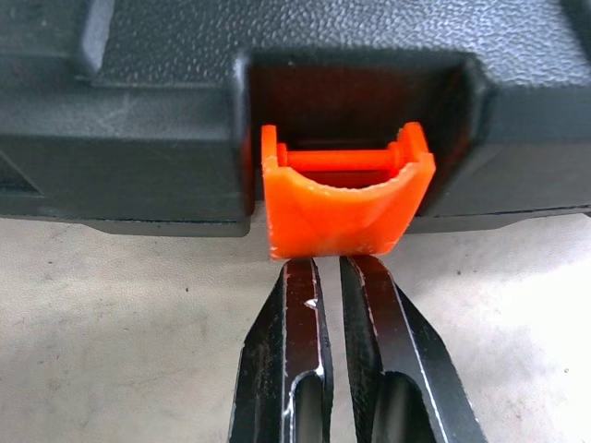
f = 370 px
At what distance from the camera does the orange latch at (346, 209) appear? [centimeters]
=> 6.3
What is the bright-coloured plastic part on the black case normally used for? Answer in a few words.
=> Fastening the case shut
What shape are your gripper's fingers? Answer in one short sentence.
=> They are long and taper towards their tips.
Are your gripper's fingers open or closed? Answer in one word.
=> Open
